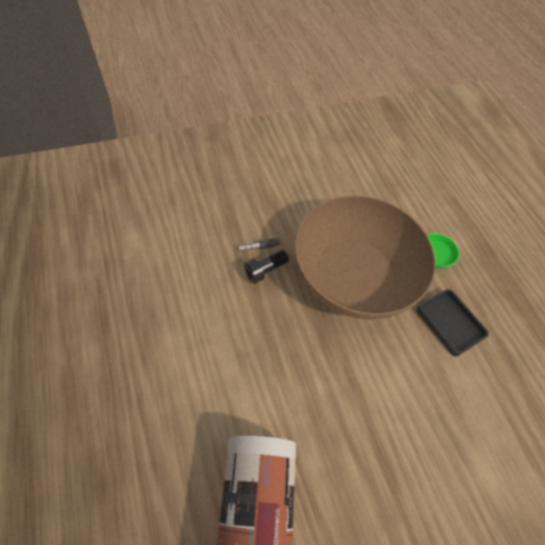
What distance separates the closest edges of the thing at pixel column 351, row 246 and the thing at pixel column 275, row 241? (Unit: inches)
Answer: 1.4
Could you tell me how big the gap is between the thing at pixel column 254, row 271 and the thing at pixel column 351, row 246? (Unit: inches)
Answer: 0.6
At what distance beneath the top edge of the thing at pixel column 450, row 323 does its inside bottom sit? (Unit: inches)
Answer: 0.4
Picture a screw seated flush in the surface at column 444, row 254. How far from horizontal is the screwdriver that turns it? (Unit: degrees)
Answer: 90
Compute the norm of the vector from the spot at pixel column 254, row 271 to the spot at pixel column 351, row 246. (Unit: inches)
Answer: 5.9
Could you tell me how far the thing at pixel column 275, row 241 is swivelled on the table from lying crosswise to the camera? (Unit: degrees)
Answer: 14
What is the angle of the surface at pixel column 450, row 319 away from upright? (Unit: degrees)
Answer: 90
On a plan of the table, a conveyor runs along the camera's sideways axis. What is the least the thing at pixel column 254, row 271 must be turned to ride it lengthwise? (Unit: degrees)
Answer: 31
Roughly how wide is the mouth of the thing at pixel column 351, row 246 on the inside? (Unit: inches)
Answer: 6.7
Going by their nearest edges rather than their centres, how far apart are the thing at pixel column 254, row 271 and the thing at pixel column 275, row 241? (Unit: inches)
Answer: 0.7
